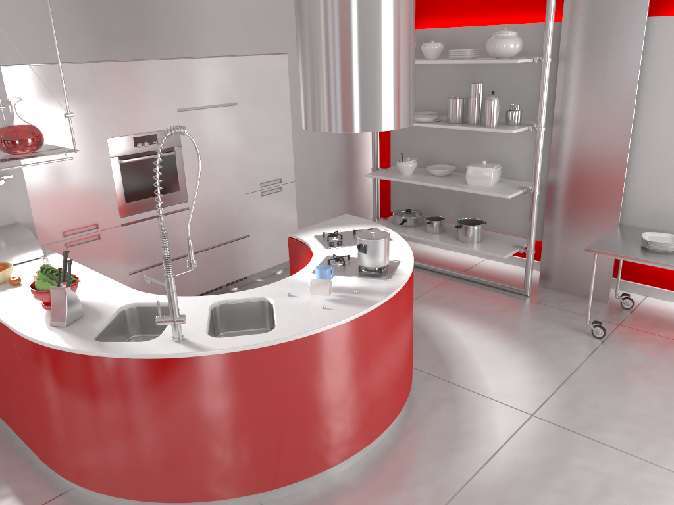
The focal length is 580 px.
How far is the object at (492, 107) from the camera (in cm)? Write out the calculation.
Edges: (493, 90), (491, 127)
Actual span ~ 29.2 cm
Span in pixels = sqrt((493 - 491)**2 + (127 - 90)**2) = 37 px
Distance = focal length * actual span / span in pixels = 580 * 29.2 / 37 = 457.7 cm
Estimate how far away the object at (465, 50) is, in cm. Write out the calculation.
Edges: (448, 52), (479, 50)
Actual span ~ 25.0 cm
Span in pixels = sqrt((479 - 448)**2 + (52 - 50)**2) = 31 px
Distance = focal length * actual span / span in pixels = 580 * 25.0 / 31 = 467.7 cm
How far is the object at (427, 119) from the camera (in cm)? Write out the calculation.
Edges: (414, 118), (438, 118)
Actual span ~ 21.4 cm
Span in pixels = 438 - 414 = 24 px
Distance = focal length * actual span / span in pixels = 580 * 21.4 / 24 = 517.2 cm
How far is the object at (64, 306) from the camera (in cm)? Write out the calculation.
Edges: (65, 287), (65, 326)
Actual span ~ 18.8 cm
Span in pixels = 326 - 287 = 39 px
Distance = focal length * actual span / span in pixels = 580 * 18.8 / 39 = 279.6 cm
